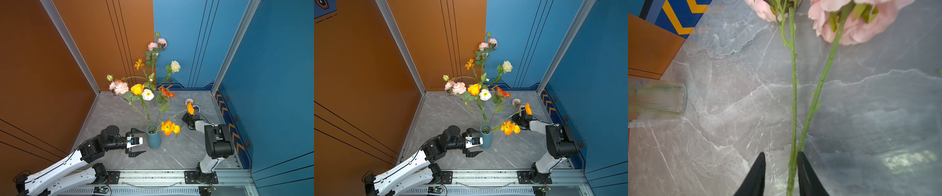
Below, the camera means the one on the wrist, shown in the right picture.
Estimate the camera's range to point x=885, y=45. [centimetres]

9.2 centimetres

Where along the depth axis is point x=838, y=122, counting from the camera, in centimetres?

10.4 centimetres

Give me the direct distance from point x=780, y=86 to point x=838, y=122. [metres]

0.073 metres

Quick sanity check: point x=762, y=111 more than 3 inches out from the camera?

yes

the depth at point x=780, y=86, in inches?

5.5 inches

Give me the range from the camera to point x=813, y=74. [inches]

4.7 inches

